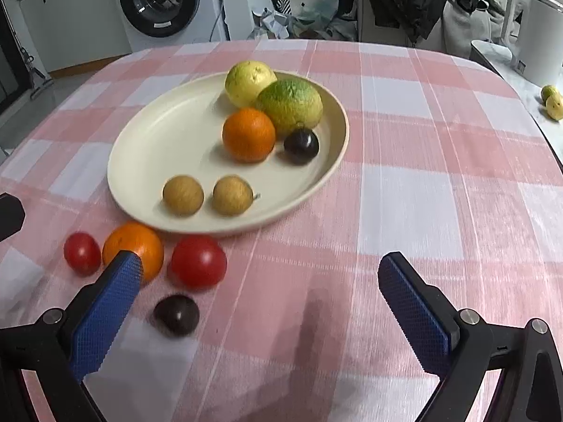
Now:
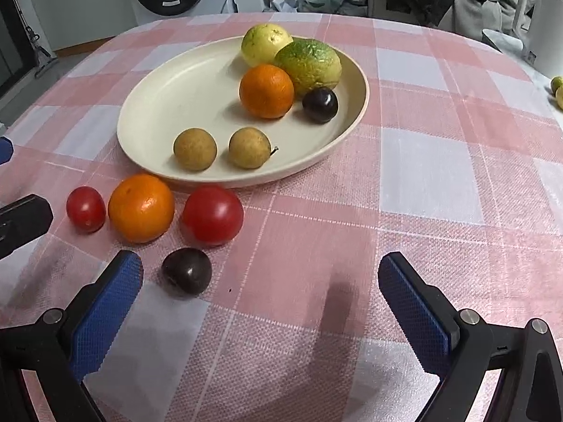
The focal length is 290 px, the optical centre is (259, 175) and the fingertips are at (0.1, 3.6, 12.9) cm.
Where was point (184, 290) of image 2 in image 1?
[175, 332]
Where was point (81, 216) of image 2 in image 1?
[78, 261]
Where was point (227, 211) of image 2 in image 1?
[212, 258]
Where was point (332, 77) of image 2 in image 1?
[312, 118]
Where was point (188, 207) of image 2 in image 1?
[175, 255]
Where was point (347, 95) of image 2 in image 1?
[329, 131]
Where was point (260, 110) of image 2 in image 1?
[243, 155]
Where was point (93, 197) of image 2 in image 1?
[88, 242]
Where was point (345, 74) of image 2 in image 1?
[327, 111]
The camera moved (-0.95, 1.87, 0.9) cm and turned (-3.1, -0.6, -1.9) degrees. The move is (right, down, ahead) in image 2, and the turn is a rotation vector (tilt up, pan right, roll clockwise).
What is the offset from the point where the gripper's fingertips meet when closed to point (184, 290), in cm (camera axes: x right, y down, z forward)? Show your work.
Match in image 1: (175, 332)
Lens distortion: too large to triangulate
Estimated depth ≈ 12.6 cm
Right of the camera ≈ -3.5 cm
Down from the camera ≈ 5.4 cm
From the fingertips = (right, down, depth) - fingertips = (-3.5, 5.4, 12.6) - (0.1, 3.6, 12.9) = (-3.6, 1.8, -0.3) cm
Is that point where the fingertips would close? maybe
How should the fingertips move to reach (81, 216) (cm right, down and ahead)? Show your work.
Match in image 1: (78, 261)
Lens distortion: too large to triangulate
Estimated depth ≈ 15.6 cm
Right of the camera ≈ -11.2 cm
Down from the camera ≈ 2.6 cm
From the fingertips = (right, down, depth) - fingertips = (-11.2, 2.6, 15.6) - (0.1, 3.6, 12.9) = (-11.3, -1.0, 2.7) cm
Is that point where the fingertips would close? no
